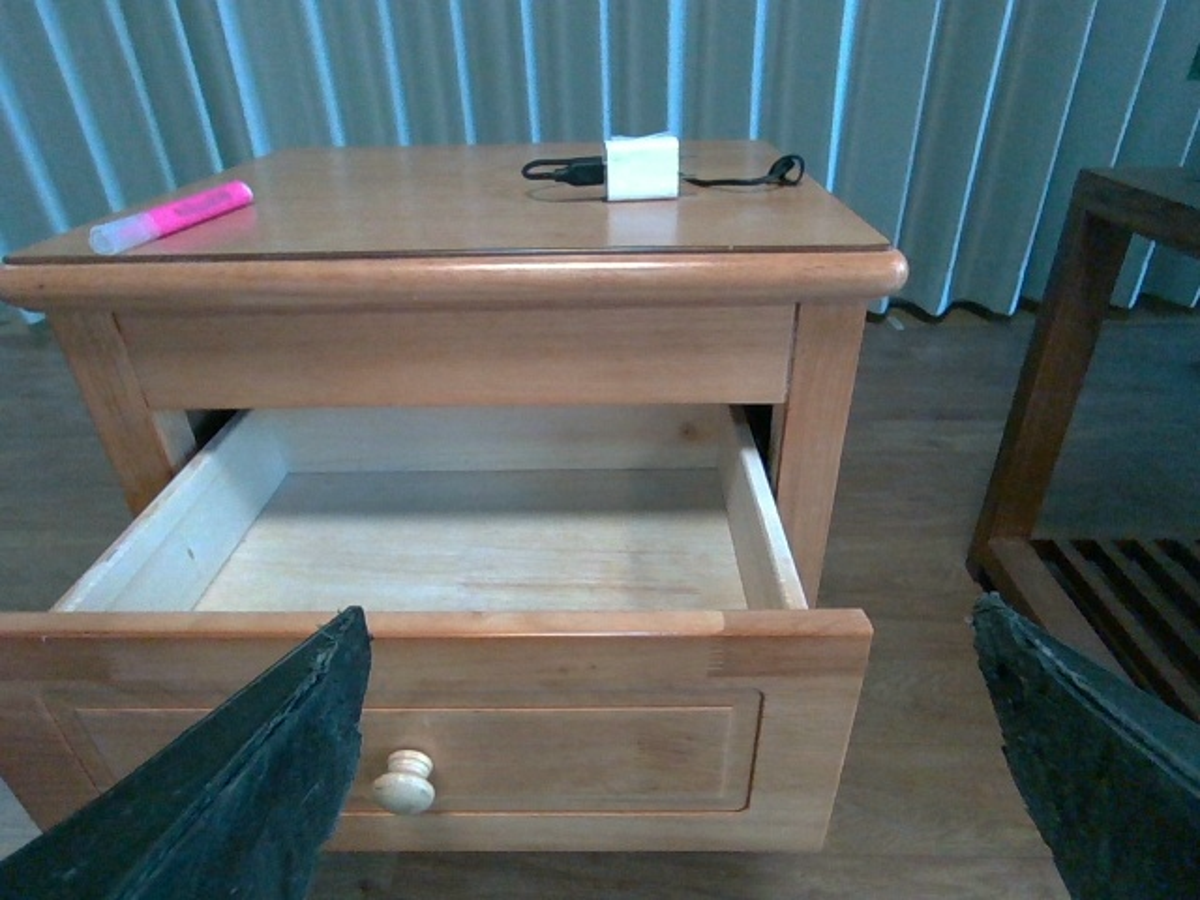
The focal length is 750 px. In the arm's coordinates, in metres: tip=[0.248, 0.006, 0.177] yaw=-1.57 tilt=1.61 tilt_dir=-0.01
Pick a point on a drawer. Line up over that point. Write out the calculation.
Drawer: pixel (610, 666)
Spot straight below the gripper: below the picture
Offset right in the picture ≈ -0.009 m
Offset up in the picture ≈ 0.134 m
Picture right, in the arm's axes = (cos(yaw), sin(yaw)) = (cos(-1.57), sin(-1.57)) = (0.001, -1.000)
Picture up, in the arm's axes = (-sin(yaw), cos(yaw)) = (1.000, 0.001)
Move = offset right × picture right + offset up × picture up = -0.009 × (0.001, -1.000) + 0.134 × (1.000, 0.001) = (0.134, 0.009) m
Target = tip + move = (0.248, 0.006) + (0.134, 0.009) = (0.382, 0.015) m
Distance to move = √(0.134² + 0.009²) = 0.134 m
Lined up before the move (within 0.02 m)? 0.134 ≥ 0.02, so no
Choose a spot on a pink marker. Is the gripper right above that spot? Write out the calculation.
Pink marker: pixel (164, 220)
Spot straight below the gripper: below the picture
Offset right in the picture ≈ -0.256 m
Offset up in the picture ≈ 0.355 m
Picture right, in the arm's axes = (cos(yaw), sin(yaw)) = (cos(-1.57), sin(-1.57)) = (0.001, -1.000)
Picture up, in the arm's axes = (-sin(yaw), cos(yaw)) = (1.000, 0.001)
Move = offset right × picture right + offset up × picture up = -0.256 × (0.001, -1.000) + 0.355 × (1.000, 0.001) = (0.355, 0.256) m
Target = tip + move = (0.248, 0.006) + (0.355, 0.256) = (0.603, 0.262) m
Distance to move = √(0.355² + 0.256²) = 0.438 m
Lined up (within 0.02 m)? 0.438 ≥ 0.02, so no
